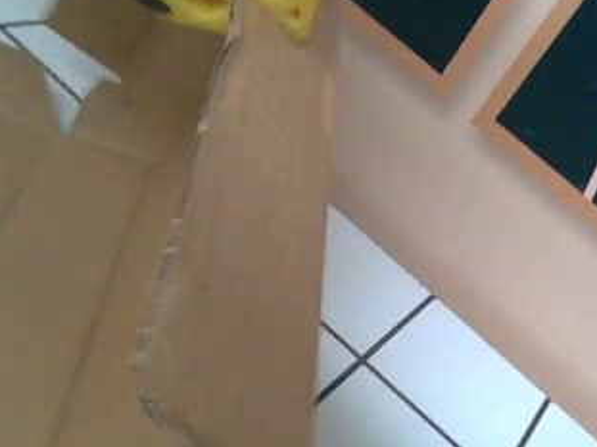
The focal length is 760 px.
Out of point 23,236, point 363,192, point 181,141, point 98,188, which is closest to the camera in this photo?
point 23,236

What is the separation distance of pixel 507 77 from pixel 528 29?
0.029 metres

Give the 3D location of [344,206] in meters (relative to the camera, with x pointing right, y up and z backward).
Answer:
(0.032, 0.011, -0.519)

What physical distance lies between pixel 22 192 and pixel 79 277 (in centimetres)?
5.5

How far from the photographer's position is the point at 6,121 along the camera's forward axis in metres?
0.416

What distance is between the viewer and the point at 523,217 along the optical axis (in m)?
0.460

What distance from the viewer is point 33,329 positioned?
1.091ft

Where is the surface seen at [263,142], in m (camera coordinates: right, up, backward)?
(-0.007, 0.018, -0.180)

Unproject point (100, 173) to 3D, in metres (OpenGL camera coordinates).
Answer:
(-0.103, 0.025, -0.421)

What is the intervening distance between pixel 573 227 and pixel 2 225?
0.309 meters

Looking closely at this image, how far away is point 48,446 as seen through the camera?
29.7 centimetres

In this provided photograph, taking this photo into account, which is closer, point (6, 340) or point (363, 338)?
point (6, 340)

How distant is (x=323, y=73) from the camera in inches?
8.90

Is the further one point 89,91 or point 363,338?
point 89,91

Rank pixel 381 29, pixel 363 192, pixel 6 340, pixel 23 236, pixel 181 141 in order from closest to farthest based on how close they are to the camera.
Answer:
1. pixel 6 340
2. pixel 23 236
3. pixel 181 141
4. pixel 381 29
5. pixel 363 192

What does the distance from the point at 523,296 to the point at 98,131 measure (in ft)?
0.894

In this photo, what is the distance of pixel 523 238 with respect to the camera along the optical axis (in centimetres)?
46.3

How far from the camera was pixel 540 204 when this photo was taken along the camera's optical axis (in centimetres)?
45.1

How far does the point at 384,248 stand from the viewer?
505 millimetres

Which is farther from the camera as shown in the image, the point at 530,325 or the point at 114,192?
the point at 530,325

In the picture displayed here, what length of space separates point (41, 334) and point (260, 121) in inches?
7.56

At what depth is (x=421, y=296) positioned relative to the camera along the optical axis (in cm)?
48.5

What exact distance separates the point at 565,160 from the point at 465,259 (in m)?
0.093
